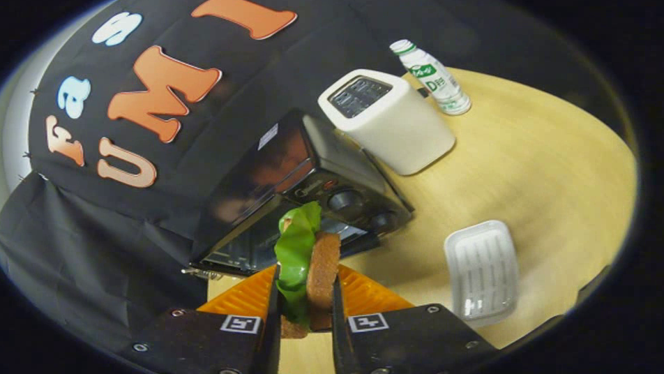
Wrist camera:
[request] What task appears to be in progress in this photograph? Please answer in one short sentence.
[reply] A gripper is holding what appears to be a sandwich with a green leafy filling near a toaster oven.
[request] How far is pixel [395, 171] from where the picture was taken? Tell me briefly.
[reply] Pixel [395, 171] sits 333 mm from the camera.
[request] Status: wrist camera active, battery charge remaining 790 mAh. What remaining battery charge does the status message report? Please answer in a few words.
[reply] 790 mAh remaining
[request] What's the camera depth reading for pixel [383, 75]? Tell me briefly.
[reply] In camera coordinates, pixel [383, 75] has a depth of 276 mm.
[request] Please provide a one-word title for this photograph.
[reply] Gripping
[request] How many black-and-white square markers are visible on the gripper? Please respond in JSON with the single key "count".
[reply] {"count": 2}
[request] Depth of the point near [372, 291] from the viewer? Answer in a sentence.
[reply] The range from the camera to the point near [372, 291] is 100 mm.
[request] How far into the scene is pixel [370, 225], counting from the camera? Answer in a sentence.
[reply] Seen from the camera, pixel [370, 225] lies at a depth of 268 mm.
